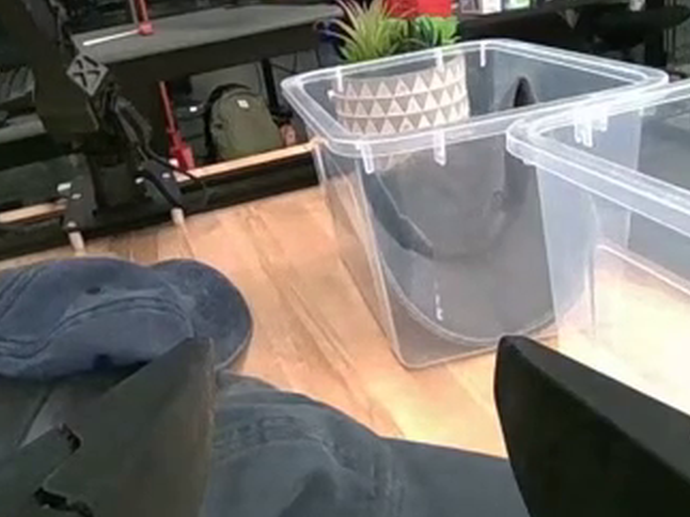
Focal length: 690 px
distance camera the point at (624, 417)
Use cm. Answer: 7.8
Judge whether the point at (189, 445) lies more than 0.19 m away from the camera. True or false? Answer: False
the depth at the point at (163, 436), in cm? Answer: 7.6
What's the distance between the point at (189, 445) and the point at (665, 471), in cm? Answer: 5.4
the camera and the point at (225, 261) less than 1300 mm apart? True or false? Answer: True
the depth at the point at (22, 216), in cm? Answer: 81.1
